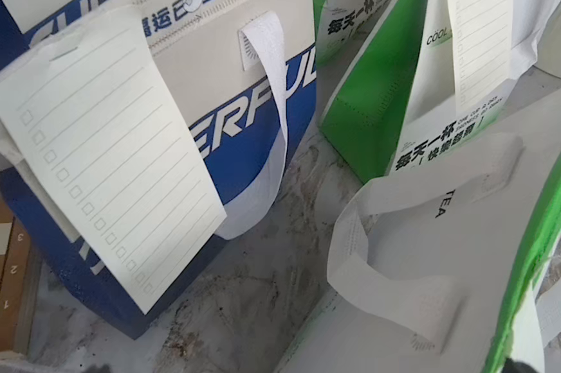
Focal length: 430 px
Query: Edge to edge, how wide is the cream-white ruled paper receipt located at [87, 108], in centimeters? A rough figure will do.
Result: 7cm
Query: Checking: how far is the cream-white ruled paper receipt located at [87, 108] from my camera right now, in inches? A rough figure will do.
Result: 7in
